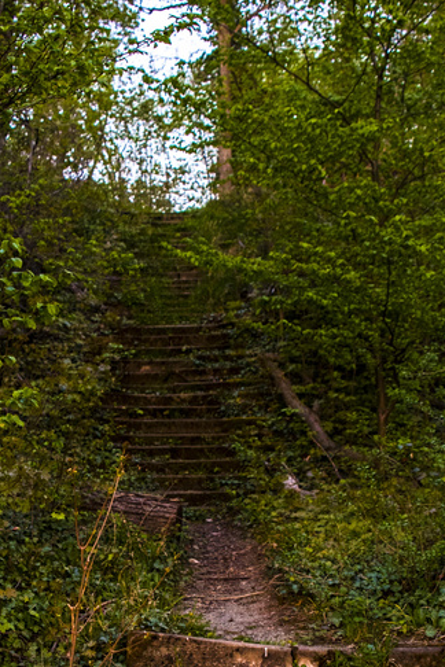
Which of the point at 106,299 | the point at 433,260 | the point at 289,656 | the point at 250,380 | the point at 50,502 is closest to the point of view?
the point at 289,656

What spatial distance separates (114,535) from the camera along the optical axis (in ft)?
19.4

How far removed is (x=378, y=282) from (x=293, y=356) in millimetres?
2757

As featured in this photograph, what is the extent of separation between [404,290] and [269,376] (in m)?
3.02

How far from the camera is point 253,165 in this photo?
28.9ft

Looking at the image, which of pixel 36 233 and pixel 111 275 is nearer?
pixel 36 233

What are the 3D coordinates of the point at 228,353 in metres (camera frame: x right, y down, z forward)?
(0.07, 0.34, 11.50)

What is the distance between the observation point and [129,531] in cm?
614

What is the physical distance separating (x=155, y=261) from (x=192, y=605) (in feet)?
34.2

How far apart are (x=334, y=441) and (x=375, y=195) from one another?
281 cm

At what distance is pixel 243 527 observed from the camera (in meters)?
7.59

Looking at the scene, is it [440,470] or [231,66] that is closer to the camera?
[440,470]

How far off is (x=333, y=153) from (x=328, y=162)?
18 centimetres

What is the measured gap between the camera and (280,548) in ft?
21.4

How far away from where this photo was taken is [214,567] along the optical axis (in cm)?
665

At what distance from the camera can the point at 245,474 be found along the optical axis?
864 centimetres

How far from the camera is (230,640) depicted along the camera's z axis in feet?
15.2

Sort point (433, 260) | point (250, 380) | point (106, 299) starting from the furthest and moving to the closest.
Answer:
1. point (106, 299)
2. point (250, 380)
3. point (433, 260)

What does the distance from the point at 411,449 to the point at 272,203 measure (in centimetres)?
354

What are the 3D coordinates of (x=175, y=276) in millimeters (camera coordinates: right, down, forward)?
(-947, -1026, 14992)

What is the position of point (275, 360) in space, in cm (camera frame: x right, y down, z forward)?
(71, 42, 1070)

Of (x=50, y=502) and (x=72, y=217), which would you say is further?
(x=72, y=217)

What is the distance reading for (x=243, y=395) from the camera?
33.9 feet
